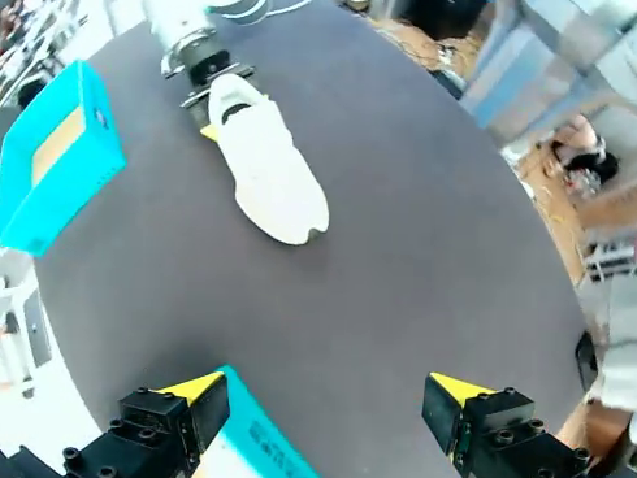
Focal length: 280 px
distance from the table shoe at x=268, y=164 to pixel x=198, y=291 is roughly 20.9 centimeters
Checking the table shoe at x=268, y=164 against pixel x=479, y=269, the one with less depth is the table shoe at x=268, y=164.
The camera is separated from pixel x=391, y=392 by 35.3 centimeters.
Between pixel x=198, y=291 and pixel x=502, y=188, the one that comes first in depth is pixel x=198, y=291.
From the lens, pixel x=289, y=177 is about 35.2 centimeters away.
